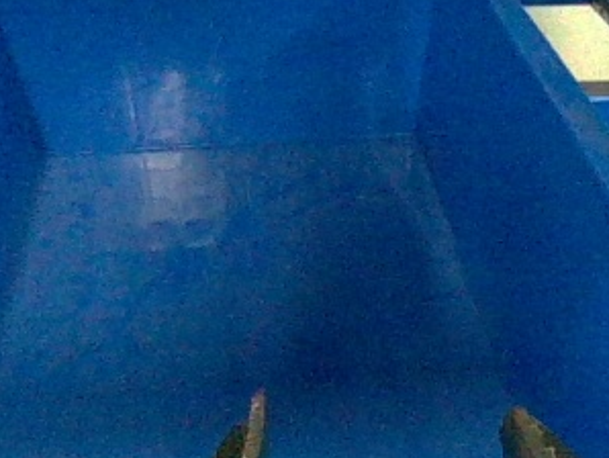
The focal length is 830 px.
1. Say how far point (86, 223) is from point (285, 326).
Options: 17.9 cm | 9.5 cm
17.9 cm
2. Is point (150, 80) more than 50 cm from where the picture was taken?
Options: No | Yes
Yes
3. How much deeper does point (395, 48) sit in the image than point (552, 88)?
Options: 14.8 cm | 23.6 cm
23.6 cm
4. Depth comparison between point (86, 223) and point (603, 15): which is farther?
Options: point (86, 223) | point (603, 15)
point (603, 15)
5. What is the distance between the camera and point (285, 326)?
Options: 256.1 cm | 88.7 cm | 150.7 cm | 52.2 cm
52.2 cm
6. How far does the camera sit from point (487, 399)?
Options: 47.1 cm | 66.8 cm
47.1 cm
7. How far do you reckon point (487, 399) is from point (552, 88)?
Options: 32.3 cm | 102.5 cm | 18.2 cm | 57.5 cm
18.2 cm
